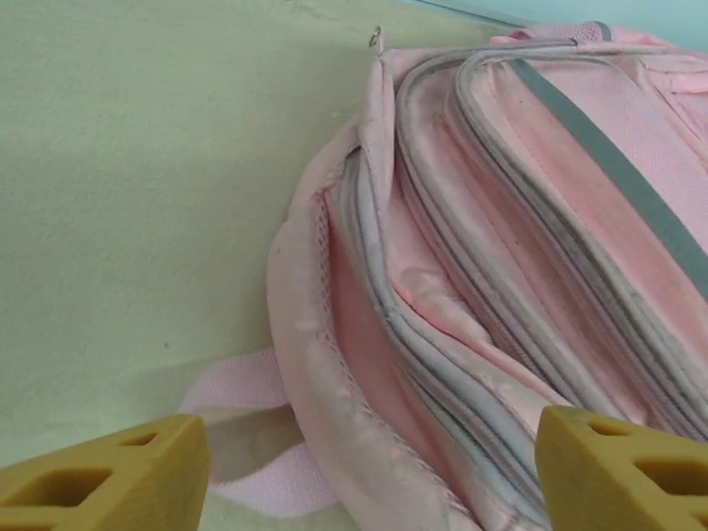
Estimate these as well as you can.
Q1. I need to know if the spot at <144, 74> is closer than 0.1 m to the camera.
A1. Nope

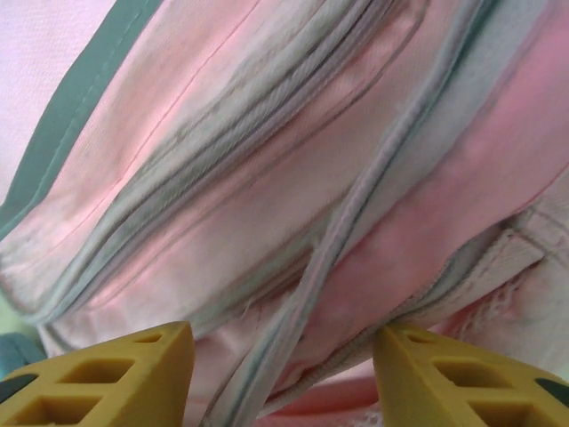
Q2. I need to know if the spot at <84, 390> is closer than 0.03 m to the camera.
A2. Nope

